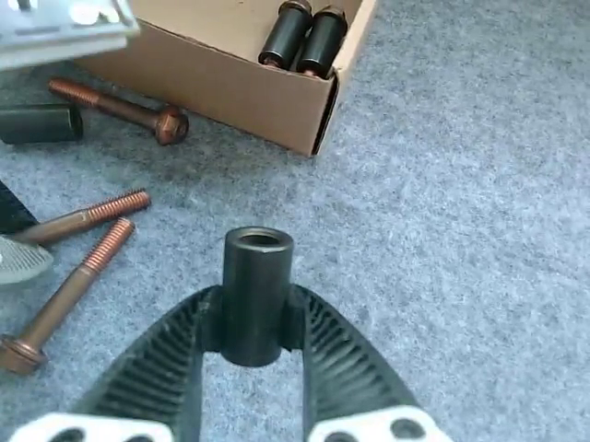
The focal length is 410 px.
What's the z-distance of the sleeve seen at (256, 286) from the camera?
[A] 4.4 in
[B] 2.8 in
[A]
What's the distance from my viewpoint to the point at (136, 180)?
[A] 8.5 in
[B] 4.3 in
[A]
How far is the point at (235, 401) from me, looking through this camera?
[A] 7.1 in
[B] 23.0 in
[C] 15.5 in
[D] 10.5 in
[A]
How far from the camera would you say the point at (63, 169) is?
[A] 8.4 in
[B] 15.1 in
[A]
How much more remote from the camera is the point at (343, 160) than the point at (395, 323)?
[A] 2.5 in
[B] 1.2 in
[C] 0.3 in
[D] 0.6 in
[B]
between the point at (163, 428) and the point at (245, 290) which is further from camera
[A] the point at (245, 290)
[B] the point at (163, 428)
[A]
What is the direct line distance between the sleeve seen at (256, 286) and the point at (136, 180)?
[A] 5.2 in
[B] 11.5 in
[A]
